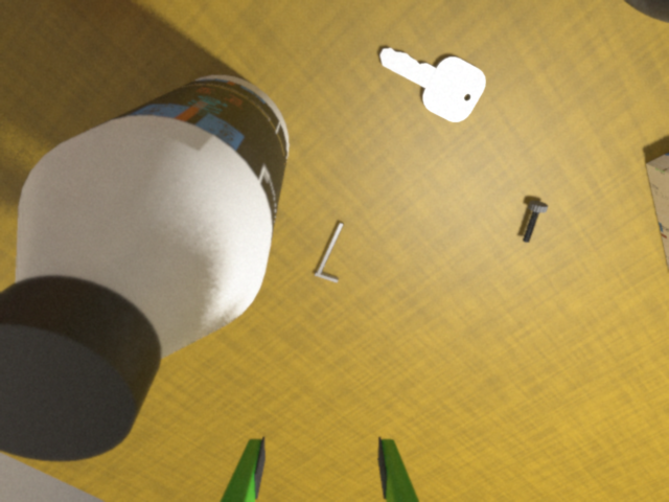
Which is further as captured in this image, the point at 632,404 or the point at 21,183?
the point at 632,404

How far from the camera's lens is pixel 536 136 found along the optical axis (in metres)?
0.213

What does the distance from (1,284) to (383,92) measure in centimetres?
24.0

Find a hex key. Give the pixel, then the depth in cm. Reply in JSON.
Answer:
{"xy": [327, 254], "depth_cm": 23.7}

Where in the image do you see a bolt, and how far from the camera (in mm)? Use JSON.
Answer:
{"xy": [533, 218], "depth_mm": 228}

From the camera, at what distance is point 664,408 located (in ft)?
1.043

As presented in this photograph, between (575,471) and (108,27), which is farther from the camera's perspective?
(575,471)

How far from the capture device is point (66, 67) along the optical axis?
0.188 meters

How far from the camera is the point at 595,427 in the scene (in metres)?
0.325

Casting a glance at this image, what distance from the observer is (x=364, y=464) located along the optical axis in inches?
13.19

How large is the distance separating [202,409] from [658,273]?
1.029 ft

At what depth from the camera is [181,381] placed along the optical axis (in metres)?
0.283

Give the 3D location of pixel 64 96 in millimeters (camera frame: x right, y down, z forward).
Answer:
(-126, -72, 194)

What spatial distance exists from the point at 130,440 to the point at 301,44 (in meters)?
0.298

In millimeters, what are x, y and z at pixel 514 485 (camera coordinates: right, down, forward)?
(155, 202, 358)

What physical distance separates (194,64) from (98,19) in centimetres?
4.2

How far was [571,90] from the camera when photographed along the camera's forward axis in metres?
0.203

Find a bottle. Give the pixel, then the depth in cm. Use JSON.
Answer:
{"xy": [133, 250], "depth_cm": 7.9}

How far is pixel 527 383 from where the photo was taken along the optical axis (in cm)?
29.8

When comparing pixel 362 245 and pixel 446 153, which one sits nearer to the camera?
pixel 446 153
